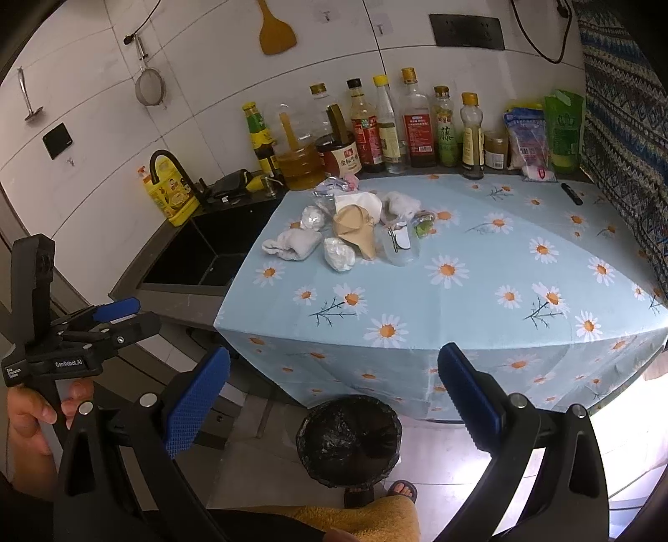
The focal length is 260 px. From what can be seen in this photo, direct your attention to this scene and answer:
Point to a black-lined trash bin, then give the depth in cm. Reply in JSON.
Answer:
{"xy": [349, 442], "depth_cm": 62.2}

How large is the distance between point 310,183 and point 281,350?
0.438m

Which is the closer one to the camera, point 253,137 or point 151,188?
point 253,137

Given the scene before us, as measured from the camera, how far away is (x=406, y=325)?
31.9 centimetres

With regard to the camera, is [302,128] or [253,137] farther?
[253,137]

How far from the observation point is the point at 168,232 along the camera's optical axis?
2.471 feet

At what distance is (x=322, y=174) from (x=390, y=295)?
42.9cm

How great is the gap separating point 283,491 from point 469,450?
0.826m

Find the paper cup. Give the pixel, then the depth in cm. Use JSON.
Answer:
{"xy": [355, 229], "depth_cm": 38.2}

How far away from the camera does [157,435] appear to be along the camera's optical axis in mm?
52

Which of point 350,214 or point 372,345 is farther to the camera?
point 350,214

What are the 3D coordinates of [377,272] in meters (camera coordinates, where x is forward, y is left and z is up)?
(0.394, -0.071, 0.008)

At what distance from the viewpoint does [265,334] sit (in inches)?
14.82

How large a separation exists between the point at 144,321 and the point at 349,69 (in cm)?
64.4

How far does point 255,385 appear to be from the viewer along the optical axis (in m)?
1.164

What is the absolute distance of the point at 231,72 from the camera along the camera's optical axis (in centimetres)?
50.4

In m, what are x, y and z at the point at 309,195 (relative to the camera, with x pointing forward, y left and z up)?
(0.622, 0.054, 0.204)

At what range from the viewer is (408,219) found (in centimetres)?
39.0

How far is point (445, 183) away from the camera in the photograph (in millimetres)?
506
